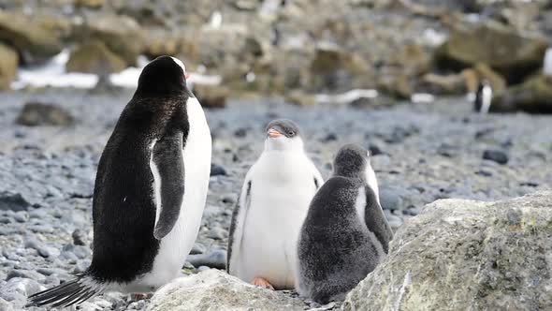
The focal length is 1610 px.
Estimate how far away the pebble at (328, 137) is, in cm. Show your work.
Opposite edges: (321, 139), (337, 136)
Actual size: about 18.4 cm
Size in pixels = sqrt((337 - 321)^2 + (139 - 136)^2) = 16 px
Distance = focal length * actual size / size in pixels = 1610 * 18.4 / 16 = 1851.5 cm
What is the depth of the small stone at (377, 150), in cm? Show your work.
Opposite edges: (369, 152), (384, 152)
Actual size: about 14.8 cm
Size in pixels = 384 - 369 = 15 px
Distance = focal length * actual size / size in pixels = 1610 * 14.8 / 15 = 1588.5 cm
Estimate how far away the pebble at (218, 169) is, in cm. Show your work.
Opposite edges: (210, 171), (226, 171)
Actual size: about 12.7 cm
Size in pixels = 226 - 210 = 16 px
Distance = focal length * actual size / size in pixels = 1610 * 12.7 / 16 = 1277.9 cm
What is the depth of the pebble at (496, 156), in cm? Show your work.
Opposite edges: (482, 152), (508, 160)
Actual size: about 25.9 cm
Size in pixels = sqrt((508 - 482)^2 + (160 - 152)^2) = 27 px
Distance = focal length * actual size / size in pixels = 1610 * 25.9 / 27 = 1544.4 cm
